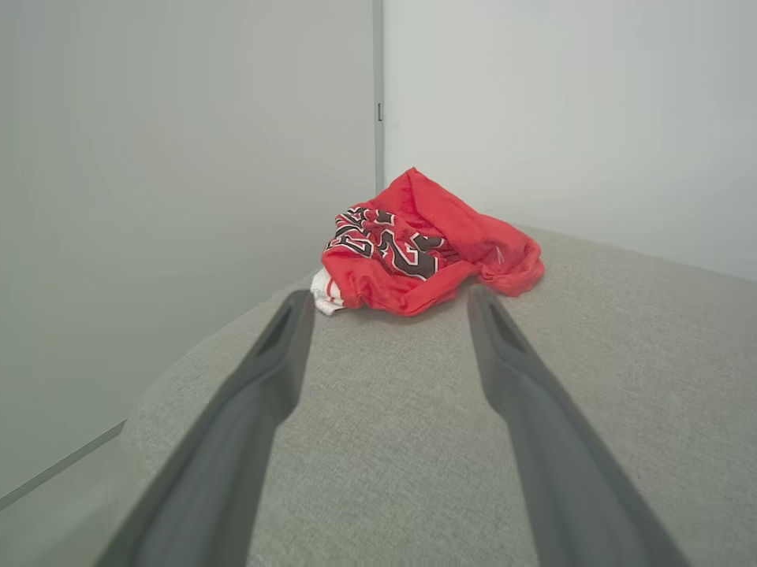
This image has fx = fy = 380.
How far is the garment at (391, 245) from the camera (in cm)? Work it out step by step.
Physical span ≈ 19.1 cm
Endpoints: (323, 258), (508, 223)
Span in the image = √((508 - 323)² + (258 - 223)²) = 188 px
Depth = focal length · physical span / span in the image = 380 · 19.1 / 188 = 38.6 cm
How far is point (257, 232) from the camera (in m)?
0.705
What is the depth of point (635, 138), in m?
0.615
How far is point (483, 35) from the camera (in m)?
0.684
